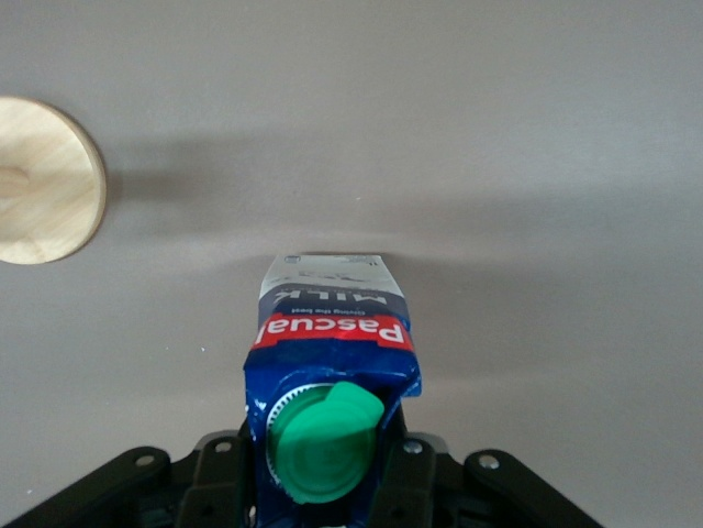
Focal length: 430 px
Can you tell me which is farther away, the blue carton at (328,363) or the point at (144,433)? the point at (144,433)
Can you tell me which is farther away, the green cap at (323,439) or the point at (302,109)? the point at (302,109)
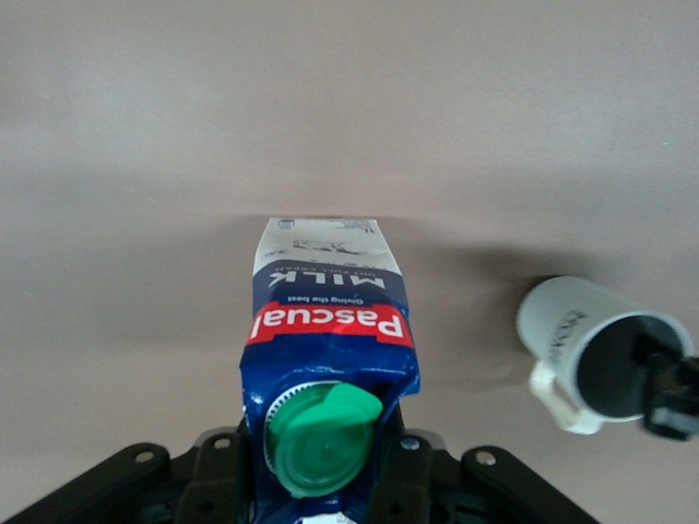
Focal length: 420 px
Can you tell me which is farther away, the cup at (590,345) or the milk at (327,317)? the cup
